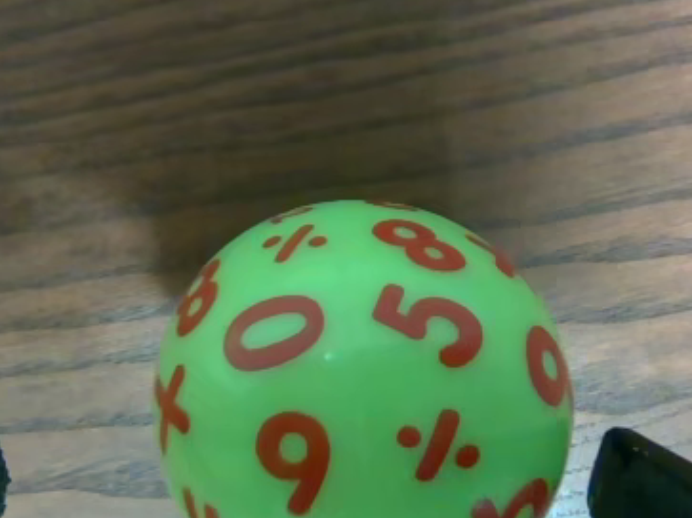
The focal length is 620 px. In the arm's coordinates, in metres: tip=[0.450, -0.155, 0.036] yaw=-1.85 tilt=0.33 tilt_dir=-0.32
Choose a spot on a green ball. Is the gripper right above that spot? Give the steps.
Green ball: pixel (365, 400)
Where the gripper would land: (280, 462)
Gap right in the image ≈ 0.009 m
Gap up in the image ≈ 0.018 m
Image right, in the arm's axes = (cos(yaw), sin(yaw)) = (cos(-1.85), sin(-1.85)) = (-0.276, -0.961)
Image up, in the arm's axes = (-sin(yaw), cos(yaw)) = (0.961, -0.276)
Move = gap right × image right + gap up × image up = 0.009 × (-0.276, -0.961) + 0.018 × (0.961, -0.276) = (0.015, -0.014) m
New position = tip + move = (0.450, -0.155) + (0.015, -0.014) = (0.465, -0.169) m
Distance to move = √(0.015² + (-0.014)²) = 0.021 m
Lined up (within 0.02 m)? 0.021 ≥ 0.02, so no
